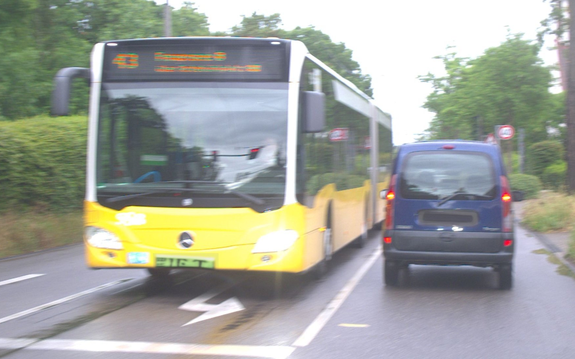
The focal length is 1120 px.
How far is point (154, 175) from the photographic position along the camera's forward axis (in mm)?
14057

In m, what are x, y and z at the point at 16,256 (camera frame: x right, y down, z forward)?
(-4.59, 1.30, 18.96)

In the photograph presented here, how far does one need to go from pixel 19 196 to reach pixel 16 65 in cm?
1440

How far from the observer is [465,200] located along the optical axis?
42.6 ft

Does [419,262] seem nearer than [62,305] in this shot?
No

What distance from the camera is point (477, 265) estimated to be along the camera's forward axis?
13.4 meters

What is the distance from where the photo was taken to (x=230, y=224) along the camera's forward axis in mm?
12333

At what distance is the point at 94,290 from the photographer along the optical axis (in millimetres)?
13206

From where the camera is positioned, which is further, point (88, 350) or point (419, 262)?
point (419, 262)

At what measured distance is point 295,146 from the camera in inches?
480

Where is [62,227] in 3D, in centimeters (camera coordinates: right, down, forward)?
(-429, 90, 2137)

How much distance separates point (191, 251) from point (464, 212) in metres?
3.18

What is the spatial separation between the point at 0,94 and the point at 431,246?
74.4ft

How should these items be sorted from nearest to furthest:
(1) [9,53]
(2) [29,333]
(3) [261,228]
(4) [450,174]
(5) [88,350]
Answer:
(5) [88,350] < (2) [29,333] < (3) [261,228] < (4) [450,174] < (1) [9,53]

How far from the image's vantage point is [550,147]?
6550 centimetres

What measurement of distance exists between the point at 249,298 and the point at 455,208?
8.67ft

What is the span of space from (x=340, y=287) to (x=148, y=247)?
2.43 meters

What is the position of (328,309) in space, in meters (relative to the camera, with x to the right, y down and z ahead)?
(0.41, 1.30, 11.28)

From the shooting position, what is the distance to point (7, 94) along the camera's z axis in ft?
107

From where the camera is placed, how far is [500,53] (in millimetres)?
54818

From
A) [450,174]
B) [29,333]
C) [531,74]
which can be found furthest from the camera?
[531,74]

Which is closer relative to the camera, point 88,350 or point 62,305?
point 88,350

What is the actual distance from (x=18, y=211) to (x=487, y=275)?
10.5 metres
